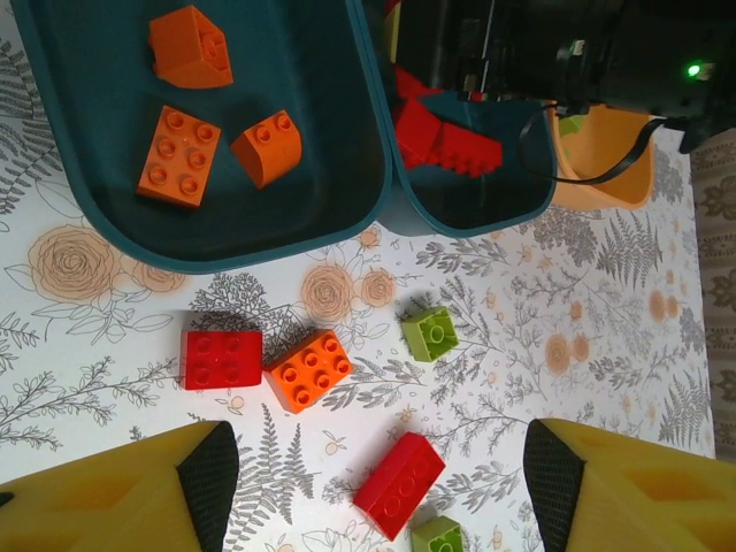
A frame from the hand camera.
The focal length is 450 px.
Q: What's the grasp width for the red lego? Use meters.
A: 0.038 m.
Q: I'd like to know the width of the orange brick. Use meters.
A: 0.034 m.
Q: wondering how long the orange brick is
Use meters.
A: 0.049 m.
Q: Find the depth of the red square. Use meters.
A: 0.247 m.
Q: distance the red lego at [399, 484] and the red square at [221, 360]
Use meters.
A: 0.147 m.
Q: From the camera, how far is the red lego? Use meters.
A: 0.299 m.
